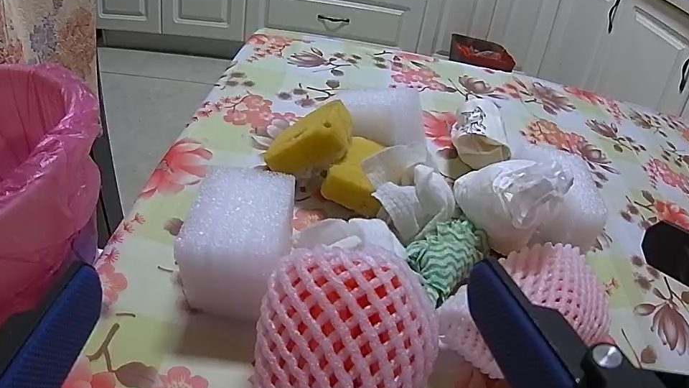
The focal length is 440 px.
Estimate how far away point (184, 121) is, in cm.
150.9
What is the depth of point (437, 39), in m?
1.720
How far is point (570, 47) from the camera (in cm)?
145.1
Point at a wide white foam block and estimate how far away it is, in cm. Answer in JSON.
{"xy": [233, 237], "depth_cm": 21.2}
